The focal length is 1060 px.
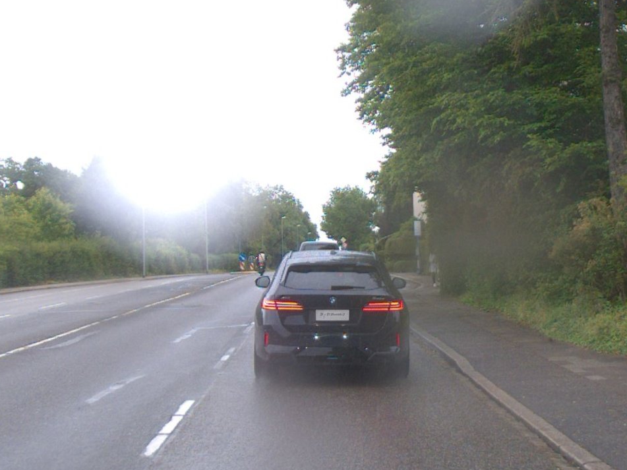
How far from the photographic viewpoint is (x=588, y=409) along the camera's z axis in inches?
387

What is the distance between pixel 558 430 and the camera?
29.7 feet

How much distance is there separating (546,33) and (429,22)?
7.62ft

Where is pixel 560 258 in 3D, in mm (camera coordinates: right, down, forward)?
(3855, 347, 16546)

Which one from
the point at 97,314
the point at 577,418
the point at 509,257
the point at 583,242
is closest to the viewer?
the point at 577,418

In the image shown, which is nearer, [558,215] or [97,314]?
[558,215]

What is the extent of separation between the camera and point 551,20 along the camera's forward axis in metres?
19.5

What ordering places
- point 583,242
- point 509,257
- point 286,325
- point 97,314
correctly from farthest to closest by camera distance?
1. point 97,314
2. point 509,257
3. point 583,242
4. point 286,325

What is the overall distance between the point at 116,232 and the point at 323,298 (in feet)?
210

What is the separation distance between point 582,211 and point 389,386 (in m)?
8.81

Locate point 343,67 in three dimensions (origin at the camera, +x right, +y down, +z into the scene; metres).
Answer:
(0.95, -5.01, 33.45)

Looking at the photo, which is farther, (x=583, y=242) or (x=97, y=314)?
(x=97, y=314)

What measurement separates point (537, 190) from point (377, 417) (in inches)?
433

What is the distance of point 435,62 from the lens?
66.6 ft

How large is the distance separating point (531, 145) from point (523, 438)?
11009mm

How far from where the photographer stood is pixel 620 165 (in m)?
17.9

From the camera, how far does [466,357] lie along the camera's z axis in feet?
47.5

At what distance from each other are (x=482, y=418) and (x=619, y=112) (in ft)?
31.4

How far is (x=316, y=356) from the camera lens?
463 inches

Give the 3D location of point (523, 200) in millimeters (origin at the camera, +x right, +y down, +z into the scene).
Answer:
(3990, -618, 20172)

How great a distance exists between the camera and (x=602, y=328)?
49.1ft

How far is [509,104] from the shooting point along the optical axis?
1908cm

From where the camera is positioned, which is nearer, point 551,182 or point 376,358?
point 376,358
